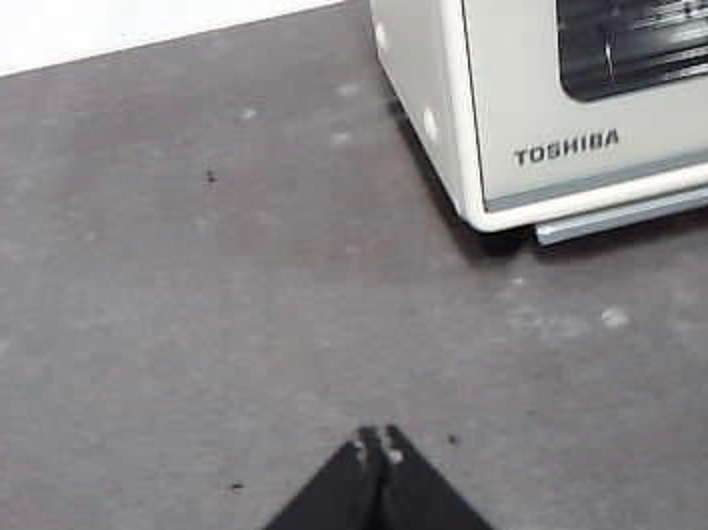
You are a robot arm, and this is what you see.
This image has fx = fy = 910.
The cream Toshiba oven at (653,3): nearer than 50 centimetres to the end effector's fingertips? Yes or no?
Yes

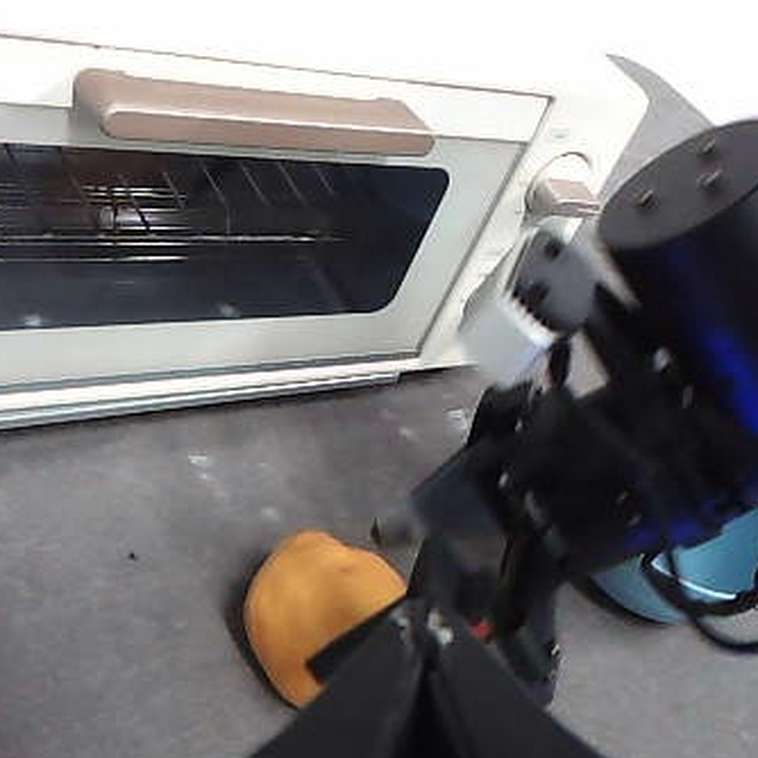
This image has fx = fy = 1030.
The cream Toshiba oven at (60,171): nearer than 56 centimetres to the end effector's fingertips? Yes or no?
Yes

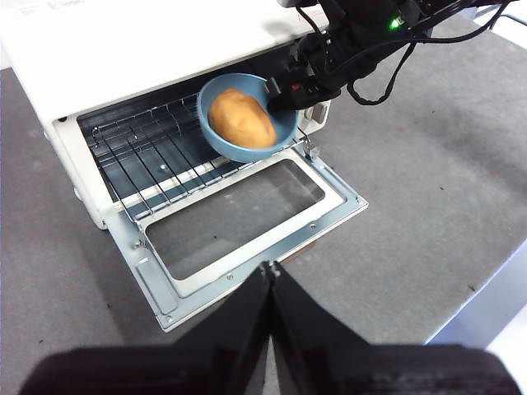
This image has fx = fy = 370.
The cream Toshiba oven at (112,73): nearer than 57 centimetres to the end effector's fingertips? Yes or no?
Yes

